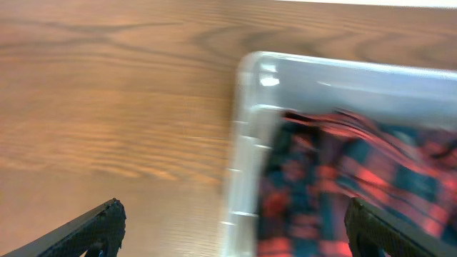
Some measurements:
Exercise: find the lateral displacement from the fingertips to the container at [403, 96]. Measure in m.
0.217 right
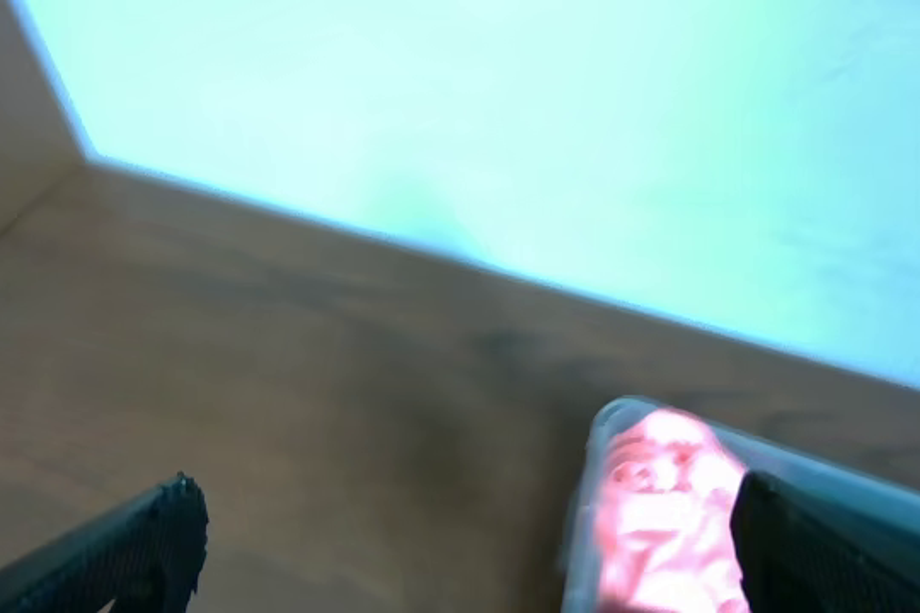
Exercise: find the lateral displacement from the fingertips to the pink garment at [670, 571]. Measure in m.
0.132 right
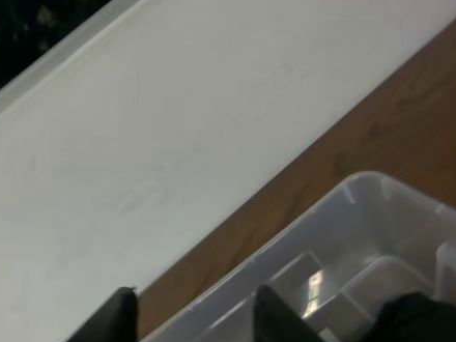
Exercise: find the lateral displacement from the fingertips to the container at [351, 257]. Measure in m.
0.190 right
